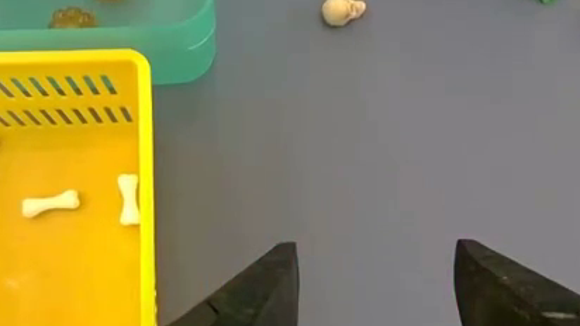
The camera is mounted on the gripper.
Prompt: How much is the distance from the point at 249,86 to the point at 144,222? (in millimeters)
Response: About 104 millimeters.

Prompt: Find the distance between the point at 41,138 and the camera. (in millimeters)
Response: About 238 millimeters.

Prompt: Tell me the distance from the camera to the point at 55,139. (in millimeters)
Response: About 239 millimeters.

Prompt: Using depth, how far is the point at 442,144 from the point at 55,139? (in millimeters)
Response: About 200 millimeters.

